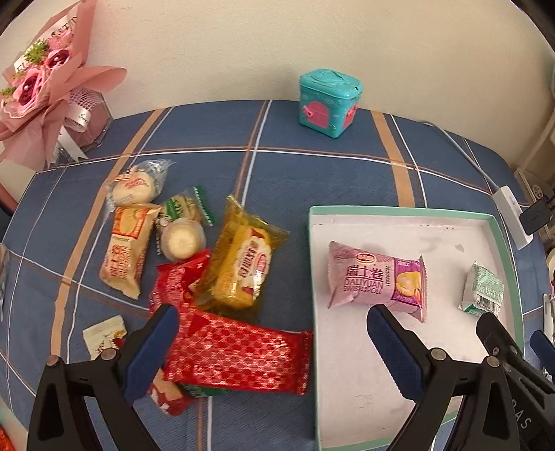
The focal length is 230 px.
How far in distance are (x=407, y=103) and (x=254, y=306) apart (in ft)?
1.484

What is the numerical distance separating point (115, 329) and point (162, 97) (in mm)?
437

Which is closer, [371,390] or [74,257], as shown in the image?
[371,390]

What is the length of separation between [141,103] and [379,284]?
545 mm

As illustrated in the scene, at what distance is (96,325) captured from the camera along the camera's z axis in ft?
0.568

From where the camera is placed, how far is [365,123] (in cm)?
35.6

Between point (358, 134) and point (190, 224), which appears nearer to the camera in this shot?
point (190, 224)

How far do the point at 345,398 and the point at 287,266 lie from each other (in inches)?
5.71

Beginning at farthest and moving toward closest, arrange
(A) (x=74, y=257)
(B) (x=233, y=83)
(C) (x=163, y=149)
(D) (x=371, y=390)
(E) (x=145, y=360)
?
(B) (x=233, y=83)
(C) (x=163, y=149)
(A) (x=74, y=257)
(D) (x=371, y=390)
(E) (x=145, y=360)

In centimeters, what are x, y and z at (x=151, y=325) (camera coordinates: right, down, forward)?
(-5.2, 4.1, 7.8)

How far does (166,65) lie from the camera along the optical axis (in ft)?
1.052

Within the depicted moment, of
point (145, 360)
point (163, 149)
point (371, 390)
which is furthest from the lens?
point (163, 149)

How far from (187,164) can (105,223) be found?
149mm

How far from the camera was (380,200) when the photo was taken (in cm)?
26.4

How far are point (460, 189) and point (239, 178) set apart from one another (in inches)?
13.57

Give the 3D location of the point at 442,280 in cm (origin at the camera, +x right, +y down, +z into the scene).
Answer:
(19.5, 6.1, 21.1)

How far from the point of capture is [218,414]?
15.0 cm

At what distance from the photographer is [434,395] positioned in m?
0.042

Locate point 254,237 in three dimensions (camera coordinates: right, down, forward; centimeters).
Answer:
(-1.9, 1.0, 18.9)

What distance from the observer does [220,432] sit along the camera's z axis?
14.0 cm

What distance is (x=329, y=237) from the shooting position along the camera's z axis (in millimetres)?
239

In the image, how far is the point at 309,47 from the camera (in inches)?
11.76

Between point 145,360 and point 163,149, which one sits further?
point 163,149
